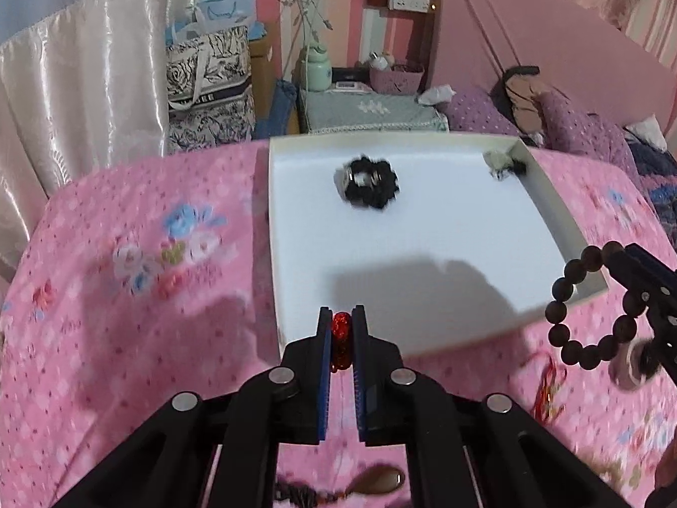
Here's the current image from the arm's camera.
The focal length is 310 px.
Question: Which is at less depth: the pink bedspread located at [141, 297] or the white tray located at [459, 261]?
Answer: The pink bedspread.

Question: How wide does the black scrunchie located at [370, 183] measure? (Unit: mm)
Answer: I'd estimate 54 millimeters.

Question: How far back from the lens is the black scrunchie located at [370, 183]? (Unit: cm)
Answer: Depth: 30.7 centimeters.

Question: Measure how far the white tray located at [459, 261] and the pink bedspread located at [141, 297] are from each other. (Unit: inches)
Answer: Just about 11.7 inches.

